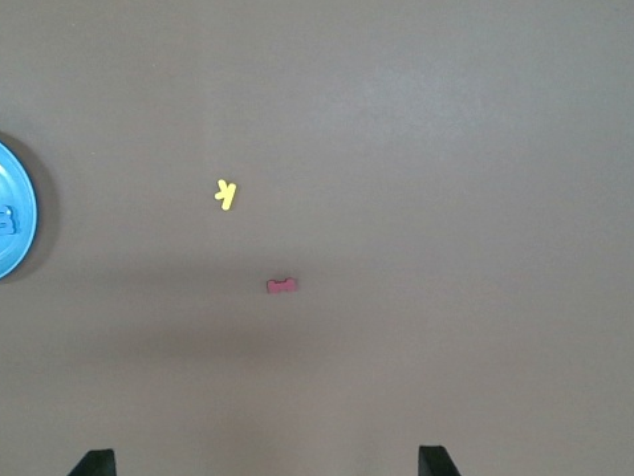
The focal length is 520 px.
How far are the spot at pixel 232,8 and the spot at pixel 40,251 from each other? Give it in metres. I get 0.384 m.
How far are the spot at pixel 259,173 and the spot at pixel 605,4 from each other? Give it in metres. I get 0.436 m.
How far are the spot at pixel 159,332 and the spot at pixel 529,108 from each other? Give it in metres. I get 0.532 m.
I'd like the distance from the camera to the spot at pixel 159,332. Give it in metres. About 0.658 m from the camera.
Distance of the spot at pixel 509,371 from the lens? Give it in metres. Approximately 0.660 m.
